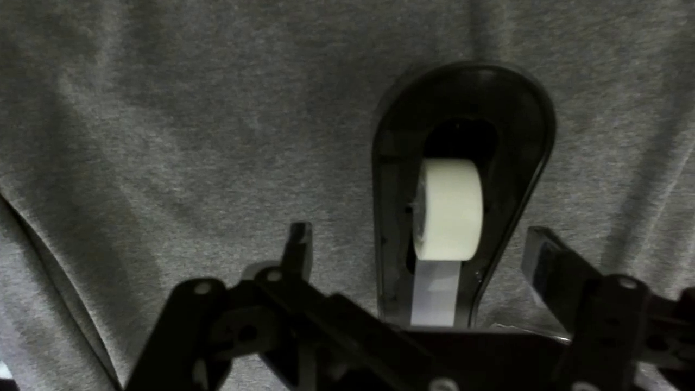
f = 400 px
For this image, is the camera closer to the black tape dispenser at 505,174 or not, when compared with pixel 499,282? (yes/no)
Yes.
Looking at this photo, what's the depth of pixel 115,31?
Roughly 18.1 centimeters.
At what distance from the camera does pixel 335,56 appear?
Roughly 18.6 centimeters.
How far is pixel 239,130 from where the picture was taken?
Roughly 20.1 centimeters.
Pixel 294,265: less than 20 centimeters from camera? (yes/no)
Yes.
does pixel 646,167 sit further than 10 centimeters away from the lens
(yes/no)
Yes.
